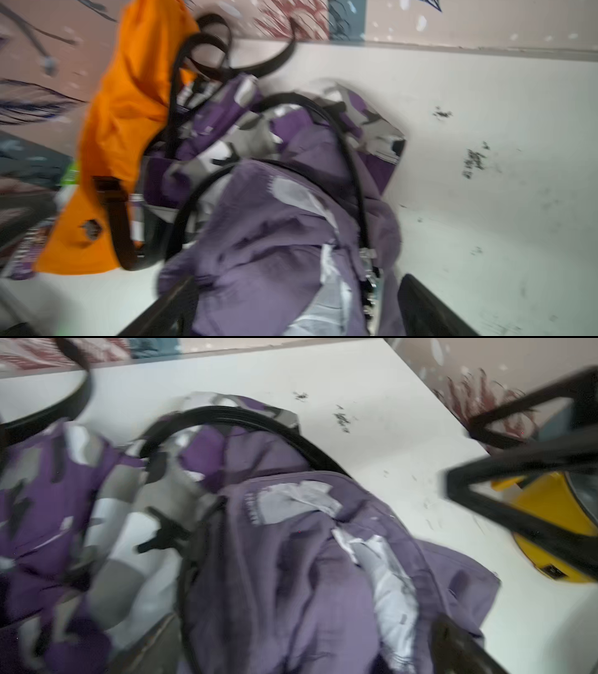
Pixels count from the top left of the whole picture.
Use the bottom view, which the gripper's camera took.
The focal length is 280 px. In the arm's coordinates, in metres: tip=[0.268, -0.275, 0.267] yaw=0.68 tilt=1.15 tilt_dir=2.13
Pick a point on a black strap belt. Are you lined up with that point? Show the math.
Black strap belt: at (232, 412)
Going straight down, the gripper lands at: (252, 666)
Offset right in the picture ≈ -0.051 m
Offset up in the picture ≈ 0.257 m
Picture right, in the arm's axes = (cos(yaw), sin(yaw)) = (cos(0.68), sin(0.68)) = (0.778, 0.629)
Picture up, in the arm's axes = (-sin(yaw), cos(yaw)) = (-0.629, 0.778)
Move = offset right · picture right + offset up · picture up = -0.051 · (0.778, 0.629) + 0.257 · (-0.629, 0.778) = (-0.201, 0.168) m
New position = tip + move = (0.268, -0.275) + (-0.201, 0.168) = (0.067, -0.107) m
Distance to move = √((-0.201)² + 0.168²) = 0.262 m
Lined up (within 0.02 m)? 0.262 ≥ 0.02, so no
